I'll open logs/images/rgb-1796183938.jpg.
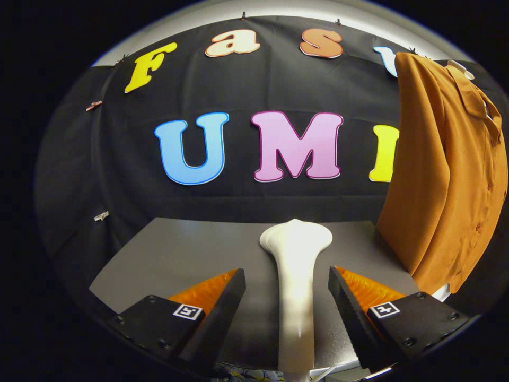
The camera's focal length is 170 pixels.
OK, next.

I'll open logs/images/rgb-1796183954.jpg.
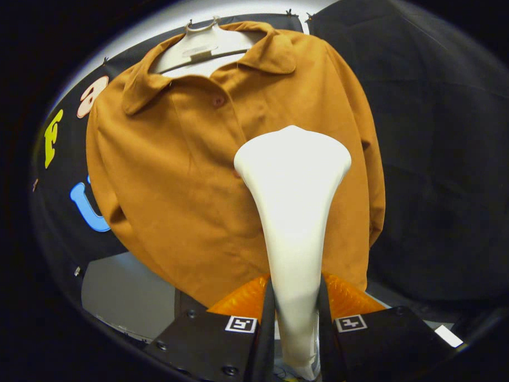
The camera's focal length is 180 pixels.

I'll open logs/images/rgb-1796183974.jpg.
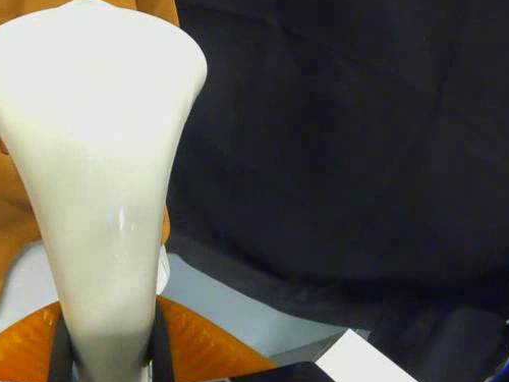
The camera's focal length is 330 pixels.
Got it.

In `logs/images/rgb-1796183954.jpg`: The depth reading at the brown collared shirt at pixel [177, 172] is 8 inches.
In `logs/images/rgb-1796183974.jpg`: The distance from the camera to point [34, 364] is 3 inches.
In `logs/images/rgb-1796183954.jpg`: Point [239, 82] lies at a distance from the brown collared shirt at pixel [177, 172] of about 6 inches.
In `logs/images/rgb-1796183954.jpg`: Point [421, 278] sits 18 inches from the camera.
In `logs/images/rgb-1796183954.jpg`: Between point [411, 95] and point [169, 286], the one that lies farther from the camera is point [411, 95].
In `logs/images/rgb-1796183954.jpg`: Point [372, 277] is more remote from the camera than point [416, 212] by 13 inches.
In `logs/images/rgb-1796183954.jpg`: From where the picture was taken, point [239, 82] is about 7 inches away.
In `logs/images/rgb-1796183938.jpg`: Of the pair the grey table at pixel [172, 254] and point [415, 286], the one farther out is the grey table at pixel [172, 254].
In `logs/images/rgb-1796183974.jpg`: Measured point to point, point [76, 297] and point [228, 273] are 37 inches apart.
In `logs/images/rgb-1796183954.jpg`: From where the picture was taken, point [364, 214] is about 10 inches away.
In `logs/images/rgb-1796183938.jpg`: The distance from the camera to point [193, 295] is 4 inches.
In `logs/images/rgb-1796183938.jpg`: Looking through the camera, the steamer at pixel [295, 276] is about 6 inches away.
